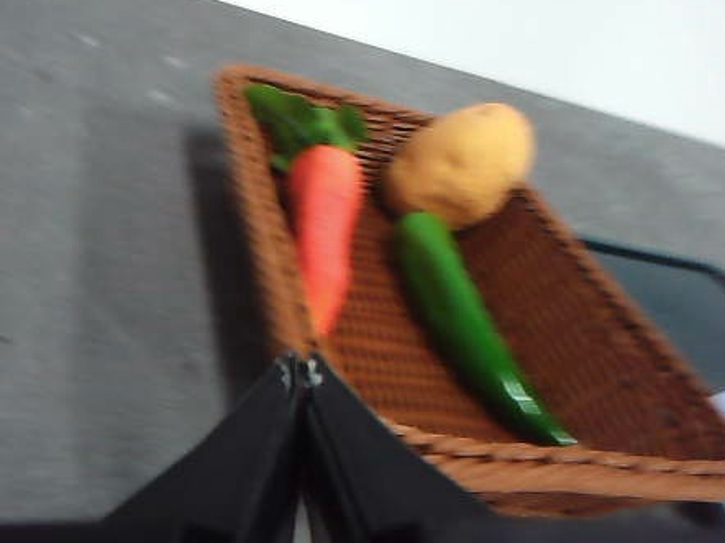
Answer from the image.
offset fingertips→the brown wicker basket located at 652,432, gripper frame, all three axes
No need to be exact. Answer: right 15cm; down 12cm; forward 15cm
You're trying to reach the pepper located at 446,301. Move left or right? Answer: right
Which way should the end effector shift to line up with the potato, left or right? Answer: right
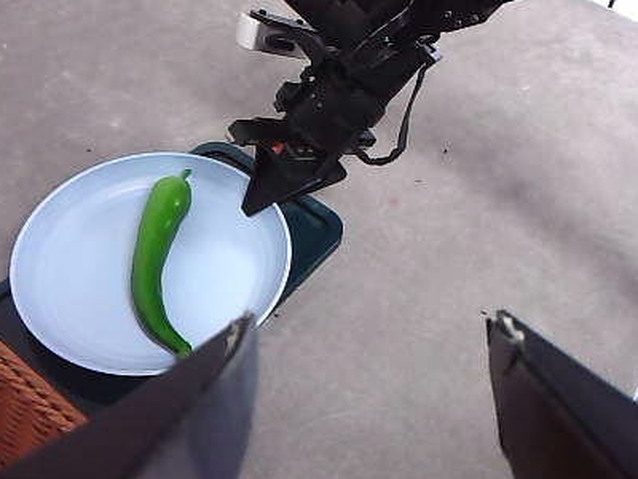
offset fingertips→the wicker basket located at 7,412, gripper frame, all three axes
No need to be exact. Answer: left 22cm; down 21cm; forward 25cm
